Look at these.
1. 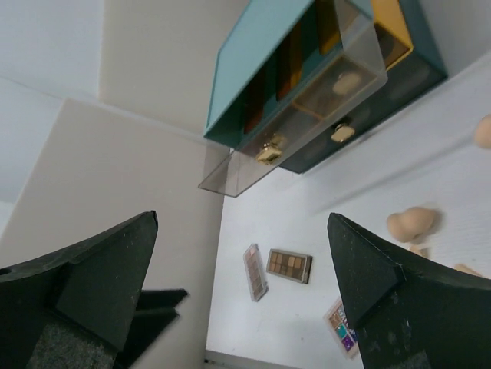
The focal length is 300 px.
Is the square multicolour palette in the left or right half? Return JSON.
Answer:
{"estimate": "right"}
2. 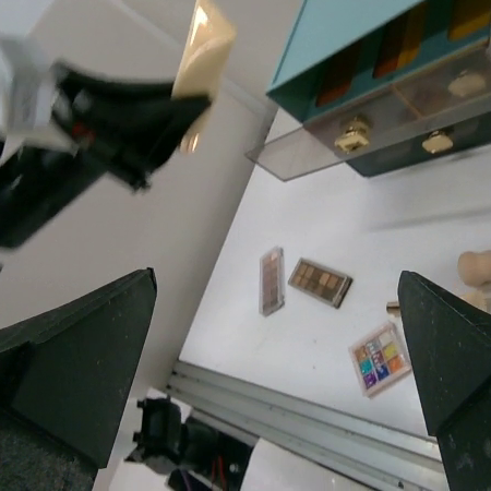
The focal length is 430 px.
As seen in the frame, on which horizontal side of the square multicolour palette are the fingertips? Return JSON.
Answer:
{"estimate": "left"}
